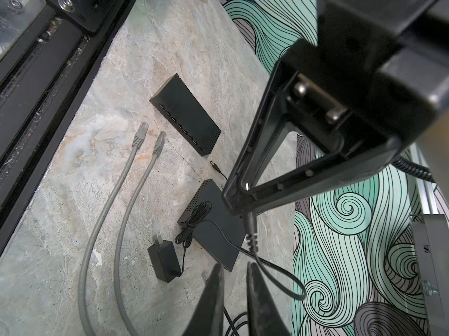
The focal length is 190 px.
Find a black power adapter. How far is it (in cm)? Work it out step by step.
Location: (163, 262)
Edge pixels: (152, 261), (175, 254)
Size in pixels = sqrt((175 - 152)**2 + (261 - 254)**2) = 24 px
True size ~ 3.7 cm
Distance from the camera = focal length * true size / size in pixels = 190 * 3.7 / 24 = 29.3 cm
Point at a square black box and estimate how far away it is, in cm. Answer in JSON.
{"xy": [214, 232], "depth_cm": 37.3}
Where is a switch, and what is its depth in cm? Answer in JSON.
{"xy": [185, 116], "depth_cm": 35.2}
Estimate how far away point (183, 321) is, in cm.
6.1
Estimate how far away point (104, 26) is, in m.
0.286
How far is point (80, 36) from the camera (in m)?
0.260
